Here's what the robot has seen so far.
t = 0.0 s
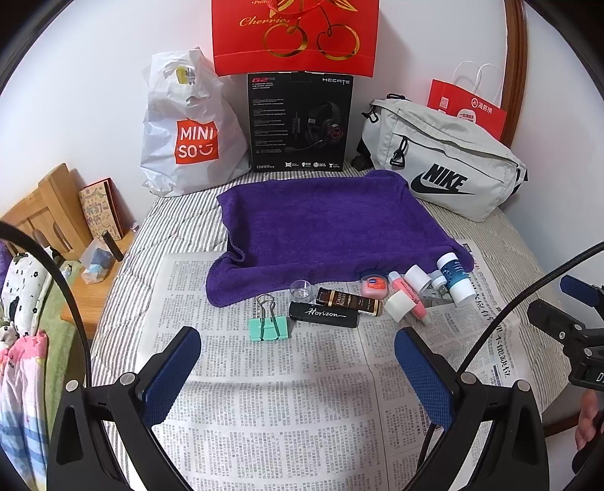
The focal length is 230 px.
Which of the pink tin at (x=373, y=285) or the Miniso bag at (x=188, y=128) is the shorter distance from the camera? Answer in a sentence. Looking at the pink tin at (x=373, y=285) and the Miniso bag at (x=188, y=128), the camera sits closer to the pink tin.
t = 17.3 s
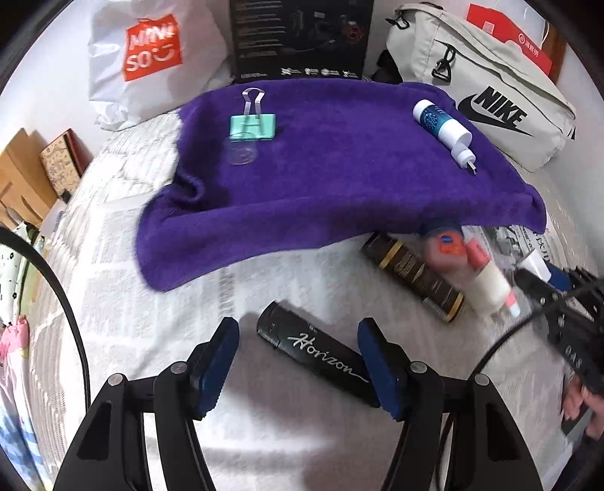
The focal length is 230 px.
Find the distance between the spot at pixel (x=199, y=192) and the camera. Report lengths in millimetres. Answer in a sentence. The z-distance from the camera to the spot at pixel (x=199, y=192) is 137 mm.
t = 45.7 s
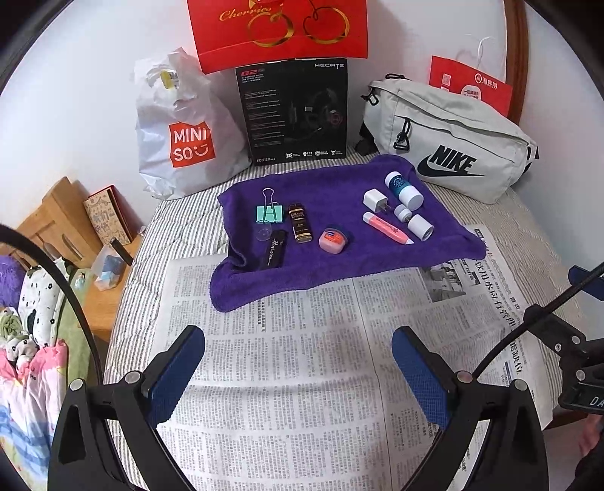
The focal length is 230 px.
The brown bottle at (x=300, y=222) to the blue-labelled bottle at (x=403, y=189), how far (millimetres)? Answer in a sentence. The brown bottle at (x=300, y=222) and the blue-labelled bottle at (x=403, y=189) sit about 182 mm from each other.
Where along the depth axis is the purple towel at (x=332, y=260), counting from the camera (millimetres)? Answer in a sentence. The camera is separated from the purple towel at (x=332, y=260) by 268 mm.
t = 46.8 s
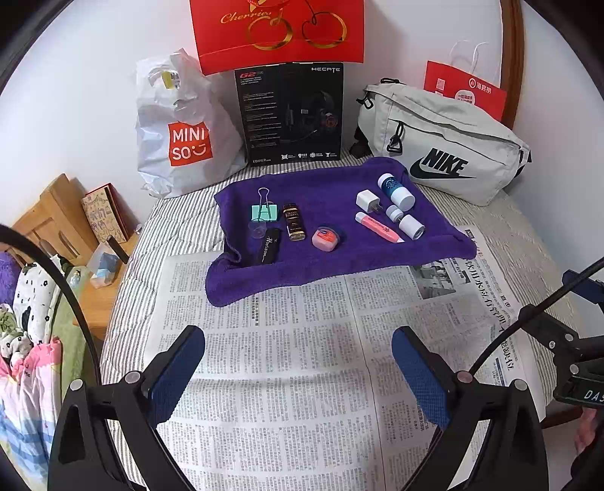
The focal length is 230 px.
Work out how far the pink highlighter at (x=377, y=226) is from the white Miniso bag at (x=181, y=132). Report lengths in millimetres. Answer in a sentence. Taking depth into account, the pink highlighter at (x=377, y=226) and the white Miniso bag at (x=181, y=132) are 379 mm apart.
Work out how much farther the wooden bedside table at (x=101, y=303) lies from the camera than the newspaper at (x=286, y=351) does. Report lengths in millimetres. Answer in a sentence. The extra depth of the wooden bedside table at (x=101, y=303) over the newspaper at (x=286, y=351) is 244 mm.
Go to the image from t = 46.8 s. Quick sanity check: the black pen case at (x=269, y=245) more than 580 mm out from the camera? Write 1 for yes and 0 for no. 0
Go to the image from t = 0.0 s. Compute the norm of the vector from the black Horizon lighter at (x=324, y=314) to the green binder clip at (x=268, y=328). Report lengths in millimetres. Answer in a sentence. As the crow flies, the black Horizon lighter at (x=324, y=314) to the green binder clip at (x=268, y=328) is 66 mm.
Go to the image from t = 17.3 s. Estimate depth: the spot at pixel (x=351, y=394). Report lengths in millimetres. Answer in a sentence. Seen from the camera, the spot at pixel (x=351, y=394) lies at a depth of 106 mm.
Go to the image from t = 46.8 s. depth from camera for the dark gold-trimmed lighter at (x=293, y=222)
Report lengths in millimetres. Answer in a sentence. Along the camera's viewing axis, the dark gold-trimmed lighter at (x=293, y=222) is 350 mm out.
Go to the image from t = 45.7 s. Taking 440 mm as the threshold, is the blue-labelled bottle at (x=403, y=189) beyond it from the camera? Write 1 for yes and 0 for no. 0
